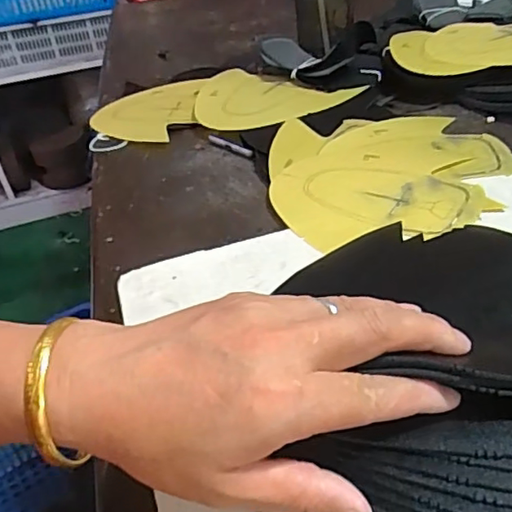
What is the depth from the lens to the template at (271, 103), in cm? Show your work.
Opposite edges: (198, 91), (364, 90)
Physical size across the line of sight ≈ 19.6 cm
Size in the image = √((364 − 198)² + (91 − 90)²) = 166 px
Focal length ≈ 580 px
Depth = focal length × physical size / size in the image = 580 × 19.6 / 166 = 68.5 cm
